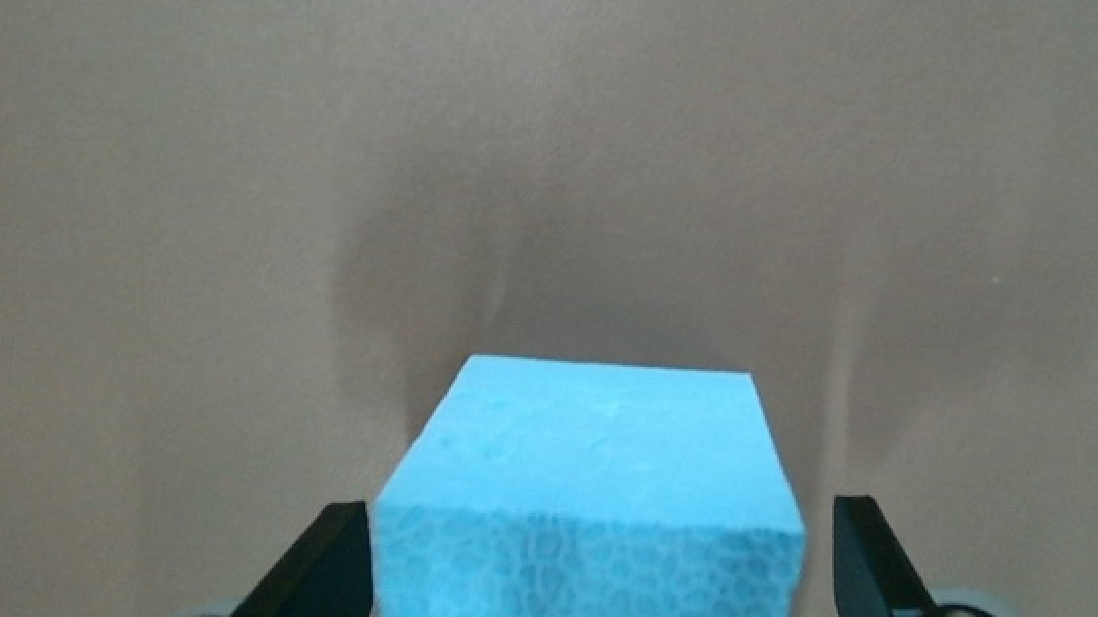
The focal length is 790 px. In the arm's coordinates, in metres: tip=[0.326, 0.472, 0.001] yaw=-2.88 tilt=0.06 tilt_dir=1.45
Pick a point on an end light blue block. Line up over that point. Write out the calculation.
End light blue block: pixel (587, 546)
Going straight down, the gripper lands at: (604, 500)
Error right in the picture ≈ 0.003 m
Error up in the picture ≈ 0.026 m, ignoring height (the point only appears below the landing spot because of the viewpoint)
Picture right, in the arm's axes = (cos(yaw), sin(yaw)) = (cos(-2.88), sin(-2.88)) = (-0.966, -0.259)
Picture up, in the arm's axes = (-sin(yaw), cos(yaw)) = (0.259, -0.966)
Move = error right × picture right + error up × picture up = 0.003 × (-0.966, -0.259) + 0.026 × (0.259, -0.966) = (0.004, -0.026) m
Target = tip + move = (0.326, 0.472) + (0.004, -0.026) = (0.330, 0.446) m
Length of the move = √(0.004² + (-0.026)²) = 0.026 m
Lined up before the move (within 0.02 m)? 0.026 ≥ 0.02, so no
